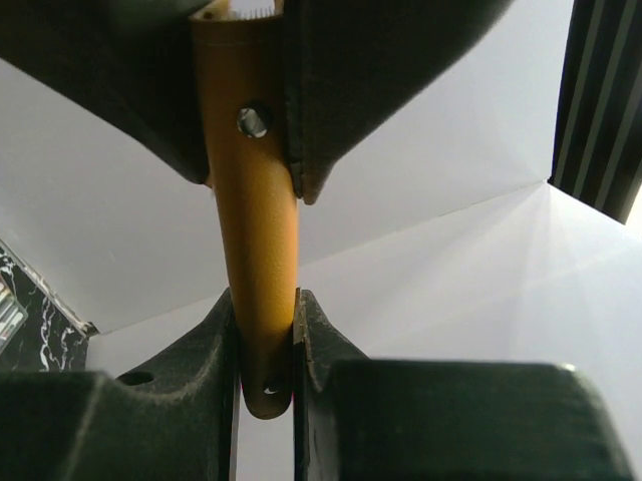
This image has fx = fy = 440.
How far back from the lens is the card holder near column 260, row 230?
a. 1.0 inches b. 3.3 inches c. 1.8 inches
b
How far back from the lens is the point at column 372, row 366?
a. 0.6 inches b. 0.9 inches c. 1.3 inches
c
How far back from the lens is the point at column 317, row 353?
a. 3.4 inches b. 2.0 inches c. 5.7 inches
a
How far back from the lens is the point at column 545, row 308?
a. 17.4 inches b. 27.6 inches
b
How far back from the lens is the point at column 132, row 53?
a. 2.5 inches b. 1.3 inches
a
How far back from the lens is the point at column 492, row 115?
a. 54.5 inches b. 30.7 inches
b
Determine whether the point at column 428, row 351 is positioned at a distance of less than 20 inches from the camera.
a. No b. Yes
a
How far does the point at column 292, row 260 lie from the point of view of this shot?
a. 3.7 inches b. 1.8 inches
a
